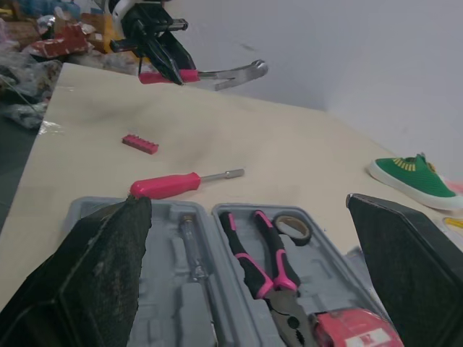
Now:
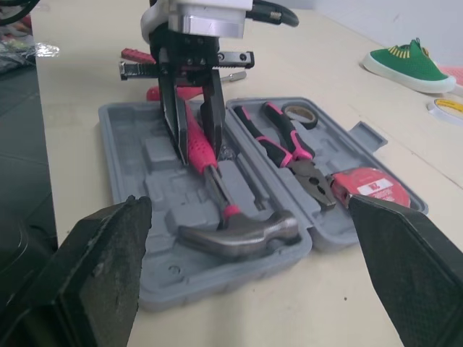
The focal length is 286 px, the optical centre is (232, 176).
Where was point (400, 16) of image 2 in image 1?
[406, 128]
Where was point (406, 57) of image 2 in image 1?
[411, 170]
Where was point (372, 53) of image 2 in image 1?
[377, 161]
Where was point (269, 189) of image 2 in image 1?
[235, 332]
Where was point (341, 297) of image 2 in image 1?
out of view
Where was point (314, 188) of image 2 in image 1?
[292, 333]
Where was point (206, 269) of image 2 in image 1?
out of view
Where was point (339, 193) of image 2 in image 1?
[323, 344]
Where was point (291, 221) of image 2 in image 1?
out of view
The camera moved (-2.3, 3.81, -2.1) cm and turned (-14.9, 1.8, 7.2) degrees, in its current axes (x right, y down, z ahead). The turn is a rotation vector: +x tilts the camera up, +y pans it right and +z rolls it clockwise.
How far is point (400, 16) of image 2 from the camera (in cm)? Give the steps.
Same point in image 1: (406, 128)
Lens distortion: small
Without the rotation = (406, 128) rotated by (14.9, -1.8, -7.2) degrees = (397, 25)
Shift in y = 25 - 16 = 9 px, too small to triangulate
Depth by eye ≈ 72.3 cm
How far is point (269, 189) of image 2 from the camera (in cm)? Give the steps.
Same point in image 1: (235, 332)
Lens distortion: small
Without the rotation = (235, 332) rotated by (14.9, -1.8, -7.2) degrees = (239, 245)
Shift in y = 245 - 189 = 56 px
Pixels from centre = 245 - 176 = 69 px
Depth = (focal length * move down - pixels from centre * move ahead) / shift = (286 * 3.81 - 69 * (-2.1)) / 56 = (1089.66 - (-144.9)) / 56 = 1234.56 / 56 = 22.0 cm
